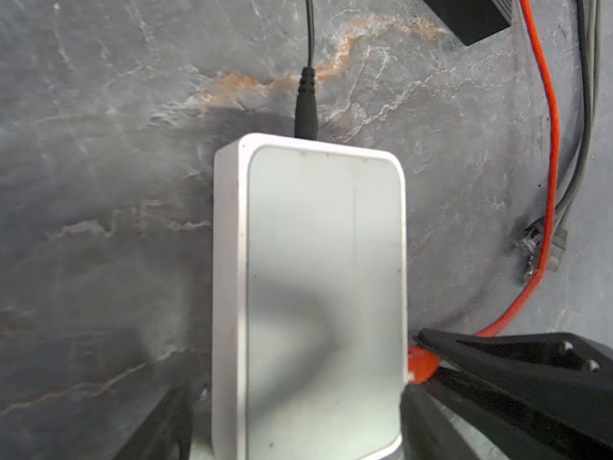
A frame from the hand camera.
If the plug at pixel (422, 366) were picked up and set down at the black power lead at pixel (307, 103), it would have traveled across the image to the left.
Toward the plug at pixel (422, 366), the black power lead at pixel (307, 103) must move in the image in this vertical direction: down.
